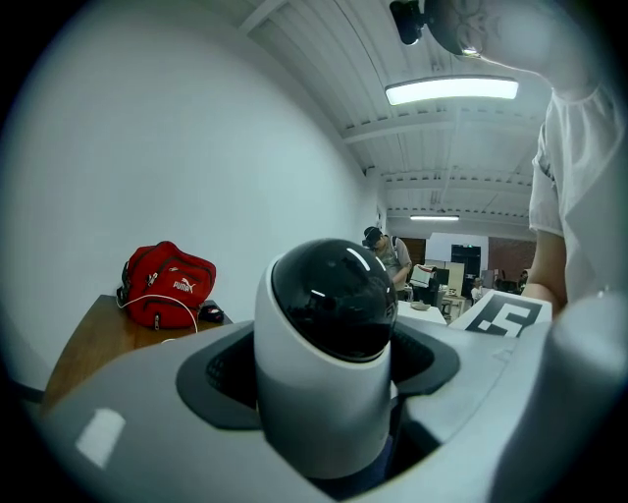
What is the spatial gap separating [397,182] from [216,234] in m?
3.361

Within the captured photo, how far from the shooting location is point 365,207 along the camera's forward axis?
2.431 metres

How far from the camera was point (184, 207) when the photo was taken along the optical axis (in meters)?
0.574

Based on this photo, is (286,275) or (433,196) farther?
(433,196)

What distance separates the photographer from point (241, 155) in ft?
2.538

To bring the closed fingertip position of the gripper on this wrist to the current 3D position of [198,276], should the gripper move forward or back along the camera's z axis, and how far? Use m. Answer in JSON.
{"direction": "forward", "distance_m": 0.411}

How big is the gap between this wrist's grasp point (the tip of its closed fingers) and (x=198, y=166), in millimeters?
926

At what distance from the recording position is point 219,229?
736 mm

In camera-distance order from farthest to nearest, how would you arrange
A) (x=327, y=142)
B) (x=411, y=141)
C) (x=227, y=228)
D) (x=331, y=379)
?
(x=411, y=141) → (x=327, y=142) → (x=227, y=228) → (x=331, y=379)

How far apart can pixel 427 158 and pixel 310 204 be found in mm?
2242

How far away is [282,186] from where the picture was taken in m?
1.065

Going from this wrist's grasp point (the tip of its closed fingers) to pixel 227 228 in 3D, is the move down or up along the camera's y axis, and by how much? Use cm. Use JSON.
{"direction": "up", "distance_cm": 17.5}

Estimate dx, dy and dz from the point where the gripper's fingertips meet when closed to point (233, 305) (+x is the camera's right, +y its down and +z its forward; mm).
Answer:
(-537, 295, 715)

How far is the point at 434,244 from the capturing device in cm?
403.8

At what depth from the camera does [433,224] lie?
3.909 m

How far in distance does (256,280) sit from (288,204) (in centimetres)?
62.7

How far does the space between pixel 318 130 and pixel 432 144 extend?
5.624 ft

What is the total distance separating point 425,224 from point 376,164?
2893mm

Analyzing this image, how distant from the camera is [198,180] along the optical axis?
1.986 ft

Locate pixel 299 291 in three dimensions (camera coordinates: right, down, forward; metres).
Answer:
(-0.010, 0.025, 0.085)

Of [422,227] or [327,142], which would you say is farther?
[422,227]

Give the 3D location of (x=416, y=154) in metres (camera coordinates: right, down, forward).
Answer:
(1.608, -1.543, 1.902)

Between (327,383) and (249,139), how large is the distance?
1.165 metres

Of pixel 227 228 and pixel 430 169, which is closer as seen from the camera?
pixel 227 228

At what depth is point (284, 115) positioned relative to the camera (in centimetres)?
96.6

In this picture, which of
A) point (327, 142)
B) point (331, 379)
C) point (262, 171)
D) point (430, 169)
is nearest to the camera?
point (331, 379)

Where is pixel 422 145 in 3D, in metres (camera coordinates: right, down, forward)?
(1.570, -1.554, 1.673)
